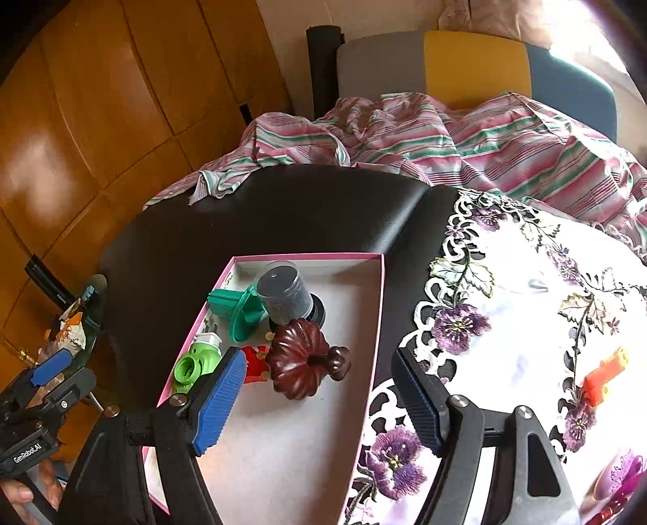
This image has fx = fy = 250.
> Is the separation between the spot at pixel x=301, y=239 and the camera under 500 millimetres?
yes
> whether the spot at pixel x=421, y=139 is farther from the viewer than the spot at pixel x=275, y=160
no
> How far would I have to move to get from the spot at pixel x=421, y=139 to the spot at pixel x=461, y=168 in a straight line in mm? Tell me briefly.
Approximately 116 millimetres.
